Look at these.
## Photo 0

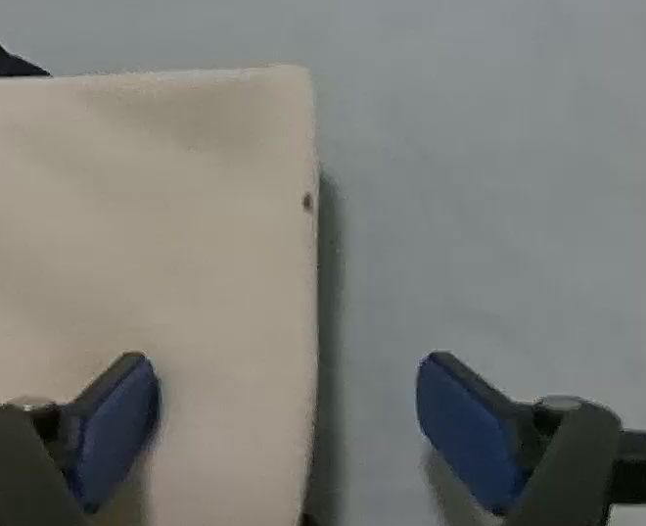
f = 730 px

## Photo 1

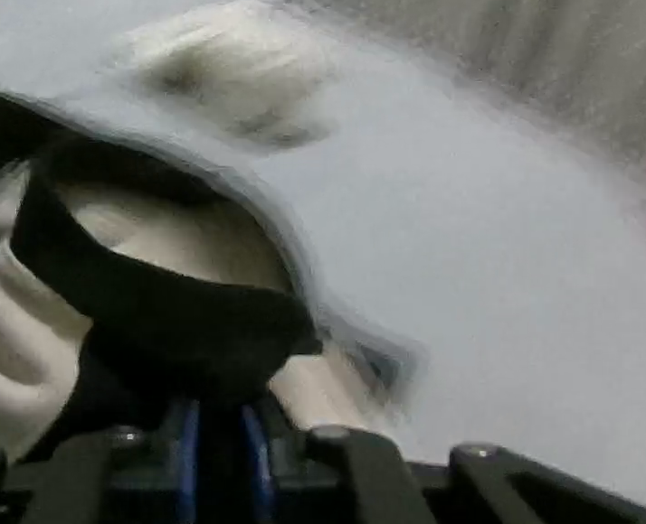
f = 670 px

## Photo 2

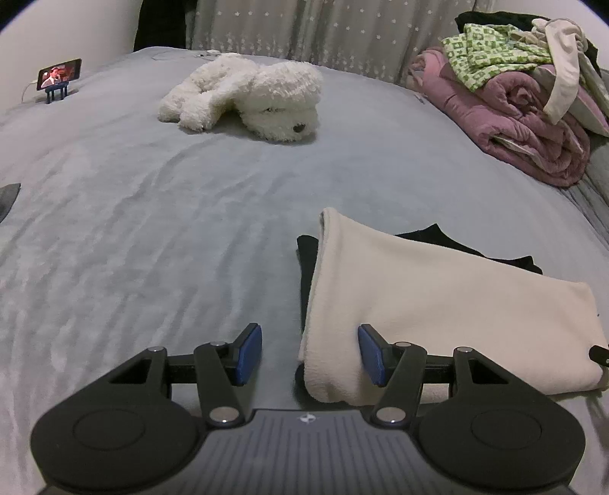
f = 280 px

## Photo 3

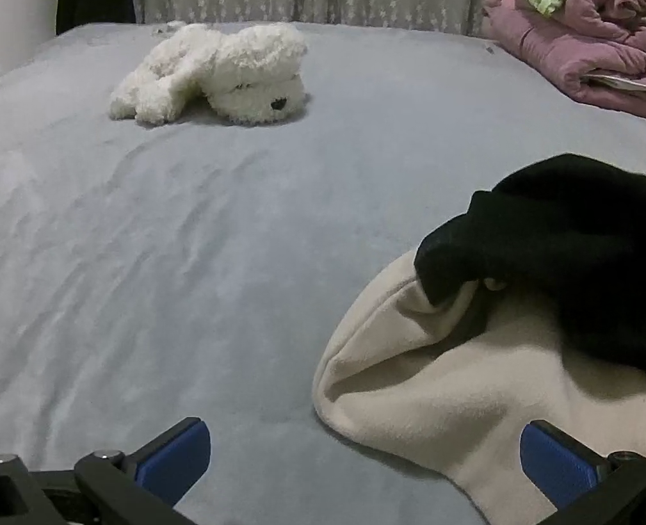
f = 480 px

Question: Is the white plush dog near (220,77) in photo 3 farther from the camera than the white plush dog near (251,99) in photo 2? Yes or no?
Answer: Yes.

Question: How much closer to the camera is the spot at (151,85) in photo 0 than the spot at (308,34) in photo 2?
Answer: 142.5cm.

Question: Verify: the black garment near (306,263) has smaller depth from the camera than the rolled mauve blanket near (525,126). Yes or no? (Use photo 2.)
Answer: Yes.

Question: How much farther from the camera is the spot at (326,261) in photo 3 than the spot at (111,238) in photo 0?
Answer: 14.1cm.

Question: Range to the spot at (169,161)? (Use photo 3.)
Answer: About 44.9cm.

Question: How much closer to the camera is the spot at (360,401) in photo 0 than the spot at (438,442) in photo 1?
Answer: 17.7cm.

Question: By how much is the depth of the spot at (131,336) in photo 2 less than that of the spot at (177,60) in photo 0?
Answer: 12.3cm.

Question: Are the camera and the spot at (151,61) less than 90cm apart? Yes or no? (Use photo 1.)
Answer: Yes.

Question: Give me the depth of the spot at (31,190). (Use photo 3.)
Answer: About 40.6cm.

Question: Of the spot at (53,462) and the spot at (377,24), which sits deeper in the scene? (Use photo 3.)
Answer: The spot at (377,24).

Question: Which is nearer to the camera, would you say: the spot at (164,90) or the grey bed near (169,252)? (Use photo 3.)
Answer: The grey bed near (169,252).

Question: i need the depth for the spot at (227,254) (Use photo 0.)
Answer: About 17.7cm.

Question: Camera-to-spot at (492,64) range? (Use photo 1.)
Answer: About 240.1cm.

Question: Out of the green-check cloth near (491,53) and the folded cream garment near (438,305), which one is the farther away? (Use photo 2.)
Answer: The green-check cloth.

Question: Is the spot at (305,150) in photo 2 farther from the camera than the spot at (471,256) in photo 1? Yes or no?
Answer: No.

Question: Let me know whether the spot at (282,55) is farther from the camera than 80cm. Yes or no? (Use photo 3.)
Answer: No.

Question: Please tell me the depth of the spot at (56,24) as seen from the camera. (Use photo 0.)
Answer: About 28.7cm.

